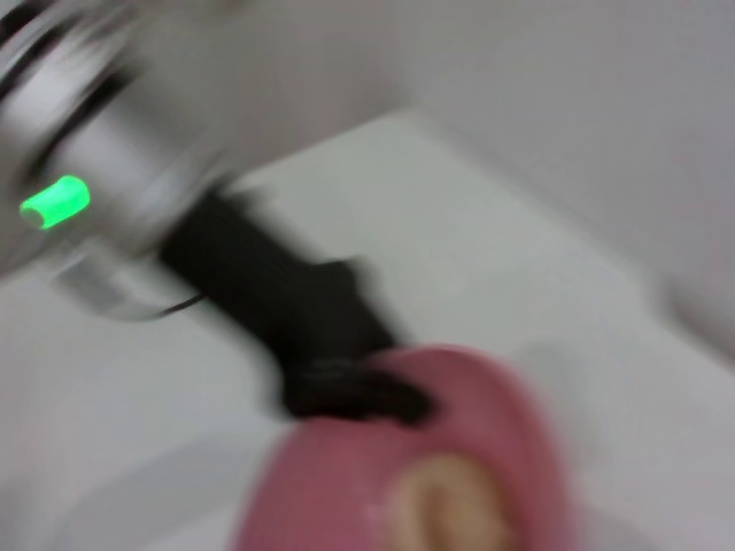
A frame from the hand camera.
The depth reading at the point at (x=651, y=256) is 51.3 cm.
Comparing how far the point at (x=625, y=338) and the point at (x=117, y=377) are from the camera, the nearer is the point at (x=625, y=338).
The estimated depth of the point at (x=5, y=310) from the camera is 69.9 cm.
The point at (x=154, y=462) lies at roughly 52.5 cm from the camera.
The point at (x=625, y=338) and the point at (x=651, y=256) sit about 6.3 cm from each other.
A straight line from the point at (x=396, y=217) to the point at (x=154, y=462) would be 30.6 cm long.
